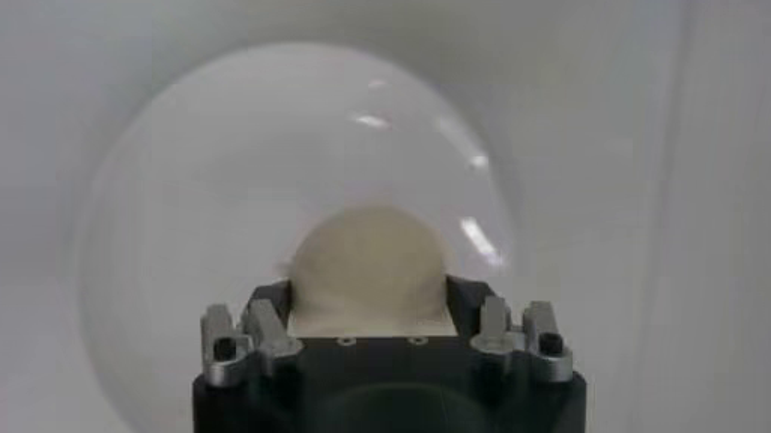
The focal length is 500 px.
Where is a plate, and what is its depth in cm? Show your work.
Location: (166, 209)
Opposite edges: (83, 309), (463, 125)
Size in pixels = √((463 − 83)² + (309 − 125)²) = 422 px
Real size ≈ 29.2 cm
Depth = focal length × real size ÷ size in pixels = 500 × 29.2 ÷ 422 = 34.6 cm
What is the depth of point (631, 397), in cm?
45.9
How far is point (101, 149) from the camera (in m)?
0.333
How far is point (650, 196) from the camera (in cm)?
45.9
